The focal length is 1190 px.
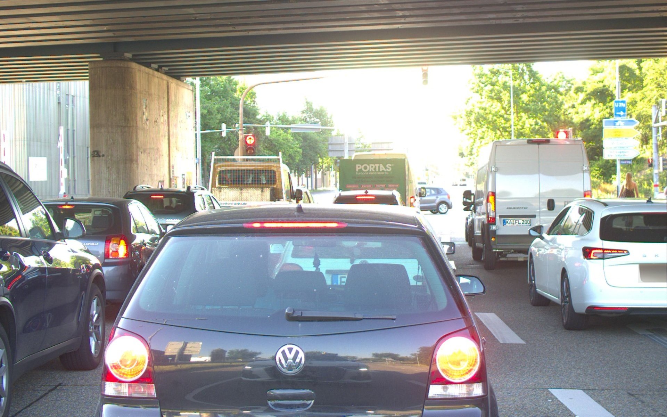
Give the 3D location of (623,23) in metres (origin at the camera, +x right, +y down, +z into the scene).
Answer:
(6.88, -4.24, 28.09)

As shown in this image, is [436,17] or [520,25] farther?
[520,25]

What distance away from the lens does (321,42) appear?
1166 inches

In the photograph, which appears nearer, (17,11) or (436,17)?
(17,11)

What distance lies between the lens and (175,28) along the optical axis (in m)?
26.7

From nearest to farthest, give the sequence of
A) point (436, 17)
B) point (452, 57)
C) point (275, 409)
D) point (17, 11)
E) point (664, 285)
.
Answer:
point (275, 409) < point (664, 285) < point (17, 11) < point (436, 17) < point (452, 57)

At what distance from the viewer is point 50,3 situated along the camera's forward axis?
22308 mm

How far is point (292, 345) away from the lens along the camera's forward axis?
14.5 ft

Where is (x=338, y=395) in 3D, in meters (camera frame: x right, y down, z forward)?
(0.03, 0.69, 4.32)

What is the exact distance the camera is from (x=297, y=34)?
29.9 metres

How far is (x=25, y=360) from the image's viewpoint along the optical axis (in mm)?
7868

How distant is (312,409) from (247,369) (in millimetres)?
276

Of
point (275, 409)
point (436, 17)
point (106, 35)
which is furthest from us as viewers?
point (106, 35)

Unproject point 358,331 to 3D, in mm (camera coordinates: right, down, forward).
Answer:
(102, 469, 4417)

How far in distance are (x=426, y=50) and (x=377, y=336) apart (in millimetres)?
28116

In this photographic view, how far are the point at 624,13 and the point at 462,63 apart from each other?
10.7m

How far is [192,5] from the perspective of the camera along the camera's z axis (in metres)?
22.9

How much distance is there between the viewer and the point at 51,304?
8.33 metres

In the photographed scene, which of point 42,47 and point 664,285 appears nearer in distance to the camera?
point 664,285

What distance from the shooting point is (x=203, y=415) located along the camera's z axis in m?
4.36

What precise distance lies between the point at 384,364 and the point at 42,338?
4325mm

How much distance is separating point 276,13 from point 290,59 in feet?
32.1

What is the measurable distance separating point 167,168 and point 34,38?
6424 mm
